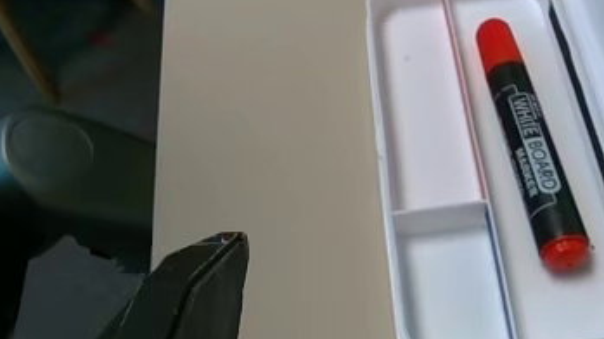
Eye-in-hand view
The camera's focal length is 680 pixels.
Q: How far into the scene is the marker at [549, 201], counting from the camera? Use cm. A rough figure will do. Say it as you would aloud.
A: Twenty-five centimetres.
